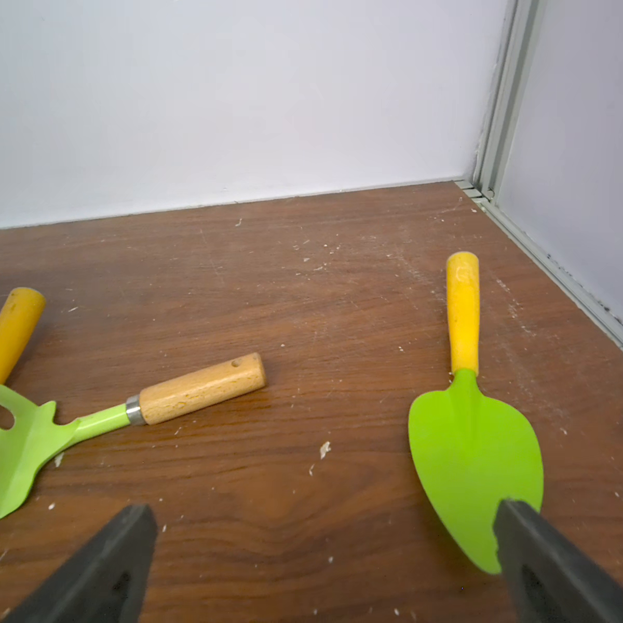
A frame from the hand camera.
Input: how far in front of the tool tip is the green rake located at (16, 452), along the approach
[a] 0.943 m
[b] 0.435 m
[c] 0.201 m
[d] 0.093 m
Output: d
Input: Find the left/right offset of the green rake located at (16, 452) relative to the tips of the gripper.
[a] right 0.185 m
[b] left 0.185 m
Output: b
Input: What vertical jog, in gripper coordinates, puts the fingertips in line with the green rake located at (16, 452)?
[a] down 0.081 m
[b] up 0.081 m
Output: a
